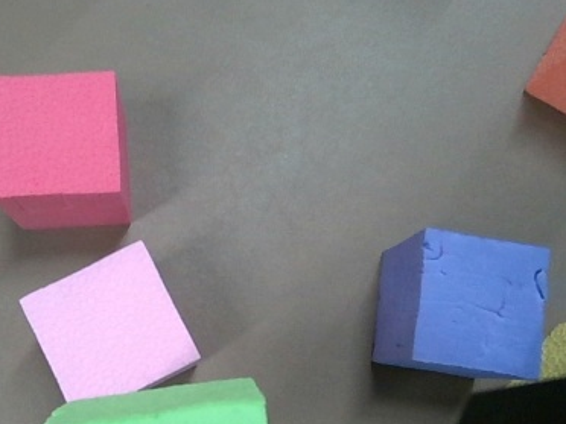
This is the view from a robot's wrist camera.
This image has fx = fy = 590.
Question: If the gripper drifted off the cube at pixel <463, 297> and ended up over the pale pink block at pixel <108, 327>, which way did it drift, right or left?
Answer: Left

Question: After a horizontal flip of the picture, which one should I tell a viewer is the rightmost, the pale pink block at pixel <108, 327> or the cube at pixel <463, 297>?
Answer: The pale pink block

